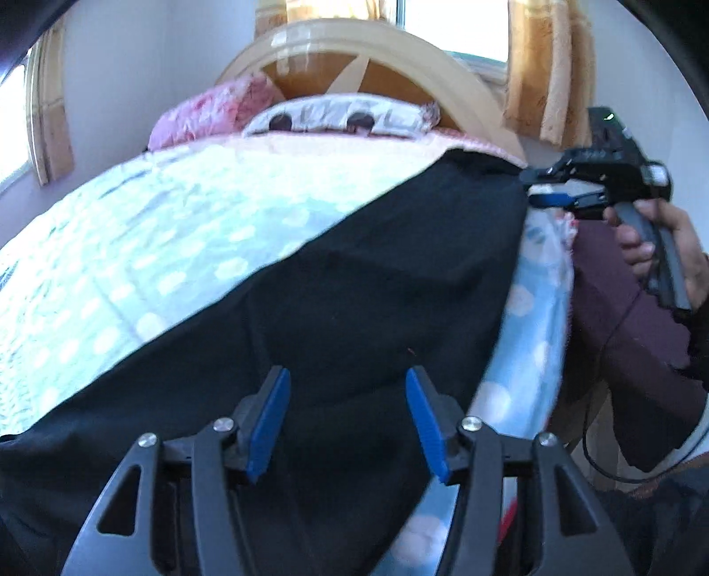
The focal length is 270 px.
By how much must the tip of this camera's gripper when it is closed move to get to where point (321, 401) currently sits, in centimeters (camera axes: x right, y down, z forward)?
(-1.3, 1.9, 1.0)

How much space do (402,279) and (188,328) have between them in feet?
0.512

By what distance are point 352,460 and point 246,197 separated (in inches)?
14.15

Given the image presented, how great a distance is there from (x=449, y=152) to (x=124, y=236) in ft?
1.572

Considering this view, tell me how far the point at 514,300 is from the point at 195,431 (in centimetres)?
23.7

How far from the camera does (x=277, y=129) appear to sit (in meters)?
0.728

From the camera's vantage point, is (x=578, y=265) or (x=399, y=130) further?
(x=399, y=130)

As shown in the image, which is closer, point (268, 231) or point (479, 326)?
point (479, 326)

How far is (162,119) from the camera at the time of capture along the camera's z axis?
84.8 cm

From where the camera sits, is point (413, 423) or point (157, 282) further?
point (157, 282)

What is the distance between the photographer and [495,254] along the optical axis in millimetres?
200

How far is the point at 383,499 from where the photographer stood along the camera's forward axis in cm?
10.7

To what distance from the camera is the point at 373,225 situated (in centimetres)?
23.5

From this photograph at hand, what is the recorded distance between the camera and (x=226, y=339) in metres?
0.163

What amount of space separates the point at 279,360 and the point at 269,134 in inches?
32.27

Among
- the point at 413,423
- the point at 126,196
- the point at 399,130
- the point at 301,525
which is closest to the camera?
the point at 301,525

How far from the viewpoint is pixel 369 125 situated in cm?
65.0

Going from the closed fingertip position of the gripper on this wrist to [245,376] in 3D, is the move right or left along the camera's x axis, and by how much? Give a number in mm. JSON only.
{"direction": "left", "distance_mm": 60}

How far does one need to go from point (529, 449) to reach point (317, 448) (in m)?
0.099

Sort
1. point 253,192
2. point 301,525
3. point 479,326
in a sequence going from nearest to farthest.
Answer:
point 301,525
point 479,326
point 253,192

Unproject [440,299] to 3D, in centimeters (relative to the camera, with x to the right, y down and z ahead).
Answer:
(6.7, -0.2, 18.4)

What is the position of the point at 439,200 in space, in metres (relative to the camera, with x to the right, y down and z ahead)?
(0.098, -0.108, 0.260)

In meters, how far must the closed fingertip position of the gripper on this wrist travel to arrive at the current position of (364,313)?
0.056

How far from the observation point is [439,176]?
0.964 feet

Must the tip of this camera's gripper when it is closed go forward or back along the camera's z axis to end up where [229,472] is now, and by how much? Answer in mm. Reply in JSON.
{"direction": "back", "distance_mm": 72}

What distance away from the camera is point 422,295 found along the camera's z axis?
7.33 inches

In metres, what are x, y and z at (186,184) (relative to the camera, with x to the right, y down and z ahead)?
(-0.309, -0.229, 0.422)
